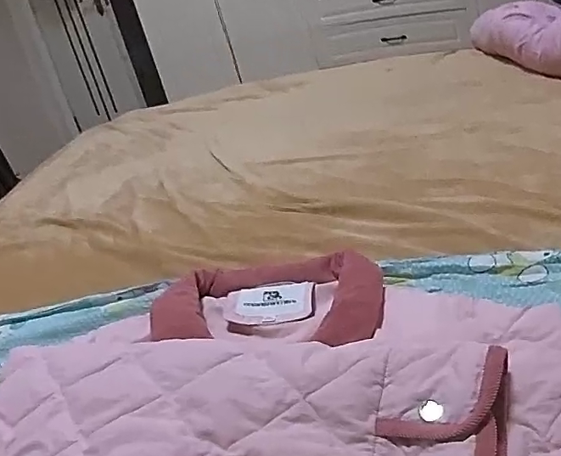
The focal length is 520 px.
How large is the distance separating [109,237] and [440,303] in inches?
22.67

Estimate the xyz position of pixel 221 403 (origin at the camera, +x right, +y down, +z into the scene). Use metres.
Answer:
(-0.040, 0.120, 0.341)

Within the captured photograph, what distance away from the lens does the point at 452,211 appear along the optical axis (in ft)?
2.160

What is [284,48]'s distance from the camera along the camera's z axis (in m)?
2.550

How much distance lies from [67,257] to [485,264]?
0.639m

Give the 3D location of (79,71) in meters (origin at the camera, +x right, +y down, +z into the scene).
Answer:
(-1.254, -1.048, 3.083)

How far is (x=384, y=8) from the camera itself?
7.916ft

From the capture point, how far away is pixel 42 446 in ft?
1.147

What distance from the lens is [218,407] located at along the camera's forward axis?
34.0 centimetres

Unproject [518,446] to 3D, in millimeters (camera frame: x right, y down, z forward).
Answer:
(157, 133, 290)

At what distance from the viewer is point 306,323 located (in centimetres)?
48.6

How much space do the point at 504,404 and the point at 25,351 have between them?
446 mm

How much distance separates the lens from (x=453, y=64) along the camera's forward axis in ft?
4.751

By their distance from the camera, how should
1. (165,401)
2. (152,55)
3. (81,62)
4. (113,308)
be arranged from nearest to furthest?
(165,401), (113,308), (152,55), (81,62)

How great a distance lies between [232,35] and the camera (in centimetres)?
252.9

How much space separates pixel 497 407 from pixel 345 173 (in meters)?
0.588

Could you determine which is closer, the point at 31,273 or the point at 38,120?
the point at 31,273

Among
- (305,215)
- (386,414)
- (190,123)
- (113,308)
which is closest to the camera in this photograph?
(386,414)

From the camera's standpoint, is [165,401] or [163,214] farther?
[163,214]

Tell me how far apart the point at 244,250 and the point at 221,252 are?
0.104 ft

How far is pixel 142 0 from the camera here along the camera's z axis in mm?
2450

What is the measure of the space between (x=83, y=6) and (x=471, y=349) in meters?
3.062

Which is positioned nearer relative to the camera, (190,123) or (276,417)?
(276,417)
